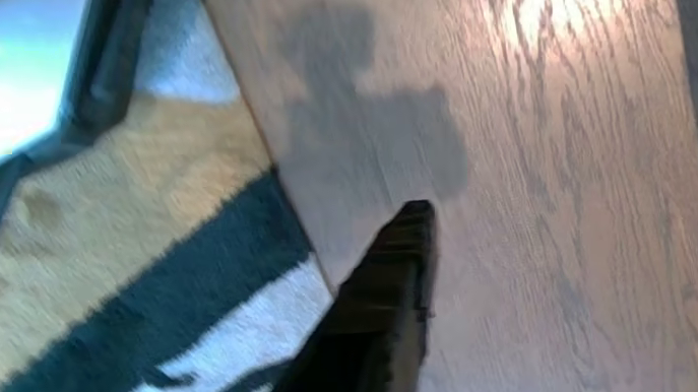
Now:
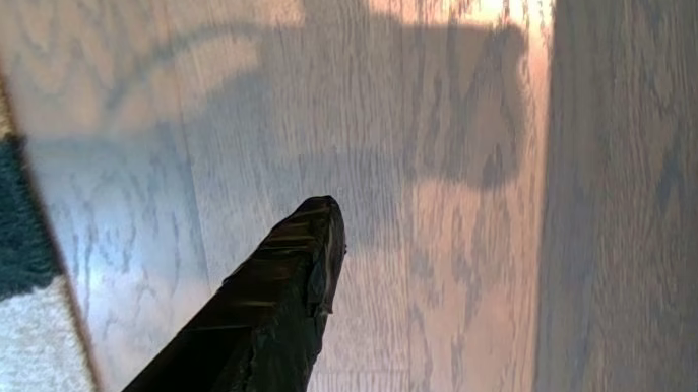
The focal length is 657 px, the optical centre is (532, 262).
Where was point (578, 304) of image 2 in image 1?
[652, 184]
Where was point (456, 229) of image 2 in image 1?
[553, 151]
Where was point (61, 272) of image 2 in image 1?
[312, 249]
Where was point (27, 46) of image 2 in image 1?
[272, 105]
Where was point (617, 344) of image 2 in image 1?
[689, 208]
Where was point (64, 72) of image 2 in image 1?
[294, 116]
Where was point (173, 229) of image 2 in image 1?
[374, 201]
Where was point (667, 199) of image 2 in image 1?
[692, 90]
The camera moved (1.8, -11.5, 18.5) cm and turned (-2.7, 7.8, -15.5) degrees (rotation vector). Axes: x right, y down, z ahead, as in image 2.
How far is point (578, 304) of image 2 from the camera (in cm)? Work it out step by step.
In image 1: (652, 184)
Lens distortion: small
Without the rotation = (652, 184) rotated by (2.7, -7.8, 15.5) degrees = (583, 177)
Parallax in y = 177 - 304 = -127 px
Pixels from centre = 177 - 262 = -85 px
Depth = (focal length * move down - pixels from centre * move ahead) / parallax = (657 * (-11.5) - (-85) * 18.5) / (-127) = (-7555.5 - (-1572.5)) / (-127) = -5983 / (-127) = 47.1 cm
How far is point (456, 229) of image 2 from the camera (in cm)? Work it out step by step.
In image 1: (553, 151)
Lens distortion: small
Without the rotation = (553, 151) rotated by (2.7, -7.8, 15.5) degrees = (498, 117)
Parallax in y = 117 - 229 = -112 px
Pixels from centre = 117 - 262 = -145 px
Depth = (focal length * move down - pixels from centre * move ahead) / parallax = (657 * (-11.5) - (-145) * 18.5) / (-112) = (-7555.5 - (-2682.5)) / (-112) = -4873 / (-112) = 43.5 cm
